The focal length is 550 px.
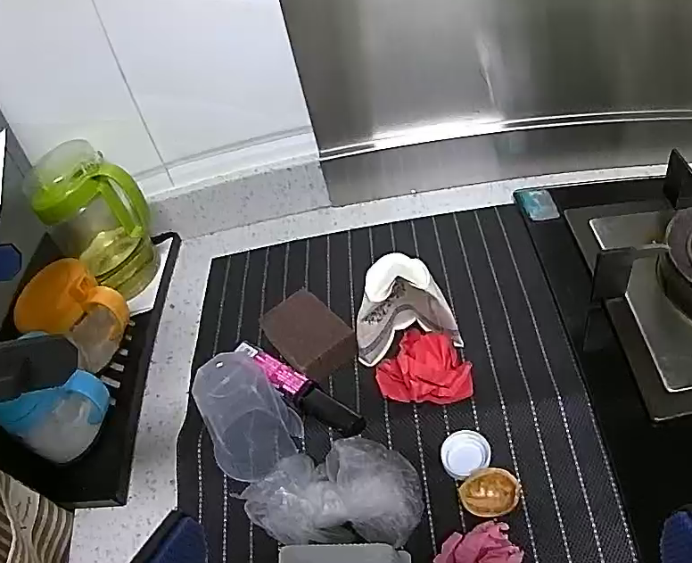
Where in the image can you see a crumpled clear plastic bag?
[349,490]

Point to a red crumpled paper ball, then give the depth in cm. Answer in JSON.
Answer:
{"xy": [424, 368], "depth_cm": 34.9}

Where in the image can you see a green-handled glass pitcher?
(96, 221)

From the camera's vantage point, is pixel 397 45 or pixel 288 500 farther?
pixel 397 45

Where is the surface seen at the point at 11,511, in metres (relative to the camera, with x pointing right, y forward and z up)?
(-0.244, 0.311, -0.148)

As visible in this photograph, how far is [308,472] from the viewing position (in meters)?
0.334

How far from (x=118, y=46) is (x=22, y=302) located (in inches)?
9.39

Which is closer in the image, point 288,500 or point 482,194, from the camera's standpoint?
point 288,500

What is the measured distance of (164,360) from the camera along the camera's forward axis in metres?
0.467

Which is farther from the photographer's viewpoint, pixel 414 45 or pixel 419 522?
pixel 414 45

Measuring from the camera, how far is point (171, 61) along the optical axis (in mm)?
451

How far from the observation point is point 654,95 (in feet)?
1.531

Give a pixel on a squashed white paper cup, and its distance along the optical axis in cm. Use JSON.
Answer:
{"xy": [403, 310], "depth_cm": 39.8}

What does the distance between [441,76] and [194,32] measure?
22.3cm

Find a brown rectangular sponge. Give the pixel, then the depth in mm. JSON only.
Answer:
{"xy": [308, 327], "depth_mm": 419}

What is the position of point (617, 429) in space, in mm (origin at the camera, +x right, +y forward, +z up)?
(181, 325, -96)

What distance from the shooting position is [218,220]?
0.568m

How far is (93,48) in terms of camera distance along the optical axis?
1.417 ft

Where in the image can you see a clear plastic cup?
(243,422)

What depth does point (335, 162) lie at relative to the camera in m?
0.526

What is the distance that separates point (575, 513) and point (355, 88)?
1.288ft

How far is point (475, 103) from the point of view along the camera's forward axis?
490mm

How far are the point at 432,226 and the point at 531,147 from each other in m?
0.129
